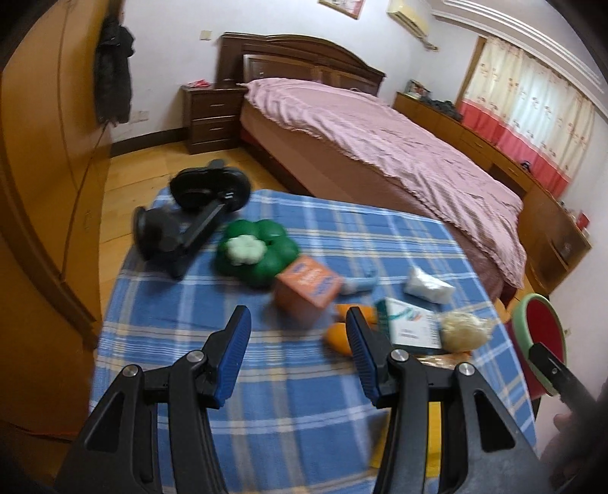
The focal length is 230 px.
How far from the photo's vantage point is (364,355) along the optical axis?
3.37 inches

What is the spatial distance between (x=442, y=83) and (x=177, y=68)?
345.0 centimetres

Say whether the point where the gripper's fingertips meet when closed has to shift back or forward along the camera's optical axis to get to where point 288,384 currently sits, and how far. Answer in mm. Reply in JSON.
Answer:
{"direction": "forward", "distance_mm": 51}

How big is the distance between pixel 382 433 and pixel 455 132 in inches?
130.70

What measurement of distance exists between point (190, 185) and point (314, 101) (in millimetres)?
1527

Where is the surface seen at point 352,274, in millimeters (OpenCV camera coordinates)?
(64, 29, 289)

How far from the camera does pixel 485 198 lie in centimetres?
88.9

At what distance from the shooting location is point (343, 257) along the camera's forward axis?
0.307 m

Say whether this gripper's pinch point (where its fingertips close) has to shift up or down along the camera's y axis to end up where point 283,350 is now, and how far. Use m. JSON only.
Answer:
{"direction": "down", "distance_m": 0.057}

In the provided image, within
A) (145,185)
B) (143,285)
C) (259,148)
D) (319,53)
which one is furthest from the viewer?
(319,53)

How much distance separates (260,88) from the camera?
138.3cm

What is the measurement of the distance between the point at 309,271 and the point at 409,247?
223 mm

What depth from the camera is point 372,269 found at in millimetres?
304

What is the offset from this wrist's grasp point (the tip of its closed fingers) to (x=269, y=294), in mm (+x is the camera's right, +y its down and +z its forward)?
(-33, 11, 113)

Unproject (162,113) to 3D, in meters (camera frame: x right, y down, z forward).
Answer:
(-1.118, -1.111, 1.389)

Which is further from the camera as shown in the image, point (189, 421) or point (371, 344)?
point (371, 344)

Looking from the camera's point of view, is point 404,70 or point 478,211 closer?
point 478,211

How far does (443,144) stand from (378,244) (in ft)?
6.585

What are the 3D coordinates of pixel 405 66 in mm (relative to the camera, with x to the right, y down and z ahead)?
(1506, -2678, 2334)

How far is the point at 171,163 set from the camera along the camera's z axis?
1398 millimetres

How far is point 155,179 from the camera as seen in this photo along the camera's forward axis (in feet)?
4.077

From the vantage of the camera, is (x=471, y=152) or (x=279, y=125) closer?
(x=279, y=125)

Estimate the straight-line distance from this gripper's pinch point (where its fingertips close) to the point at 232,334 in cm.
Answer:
4.7

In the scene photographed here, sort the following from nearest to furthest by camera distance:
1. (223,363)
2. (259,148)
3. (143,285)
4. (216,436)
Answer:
(223,363), (216,436), (143,285), (259,148)

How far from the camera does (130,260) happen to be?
0.738 feet

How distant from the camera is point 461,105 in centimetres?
218.7

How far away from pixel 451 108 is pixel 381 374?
3.533 metres
